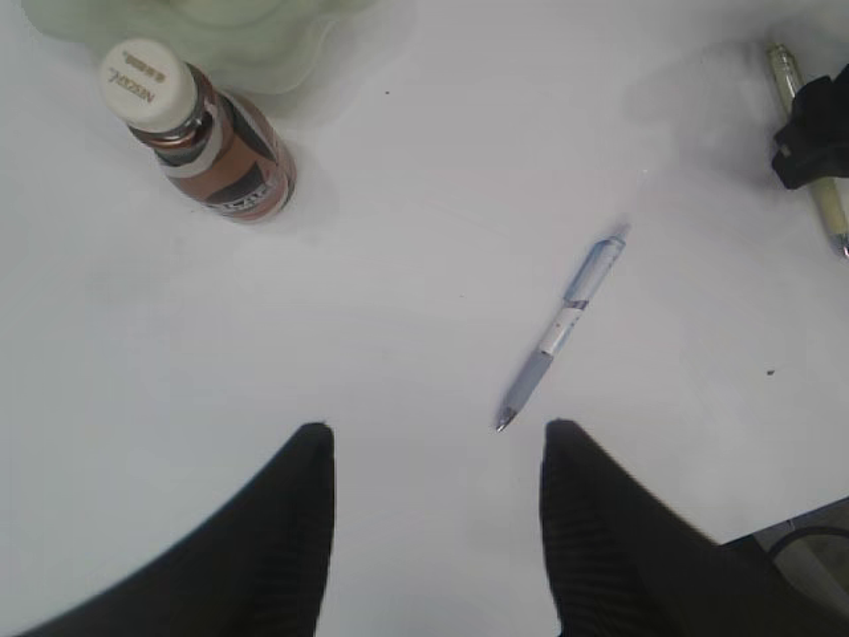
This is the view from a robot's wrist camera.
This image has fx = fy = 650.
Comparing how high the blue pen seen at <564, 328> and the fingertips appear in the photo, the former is higher.
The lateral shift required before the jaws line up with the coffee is 3.7 in left.
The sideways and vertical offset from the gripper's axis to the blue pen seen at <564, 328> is 3.1 in right and 3.4 in down.
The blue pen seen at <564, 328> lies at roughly 15.6 in from the camera.
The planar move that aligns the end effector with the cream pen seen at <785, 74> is 8.7 in right and 2.2 in up.
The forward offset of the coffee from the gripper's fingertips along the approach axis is 7.8 in.
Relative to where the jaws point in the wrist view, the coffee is 1.1 in up.
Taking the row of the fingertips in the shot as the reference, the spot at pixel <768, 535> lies below it.
